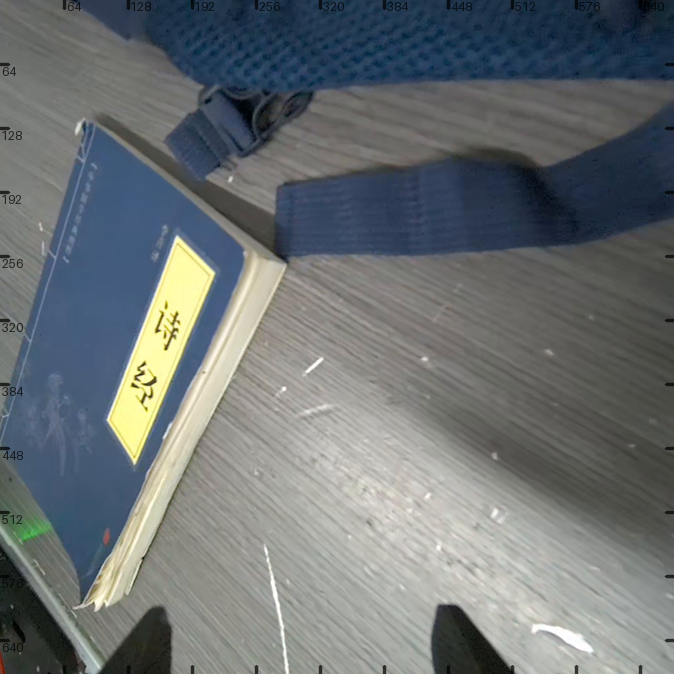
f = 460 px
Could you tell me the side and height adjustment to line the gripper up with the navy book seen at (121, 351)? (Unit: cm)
8.9cm to the left / 0.2cm up.
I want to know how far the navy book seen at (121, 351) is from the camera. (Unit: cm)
20.4cm.
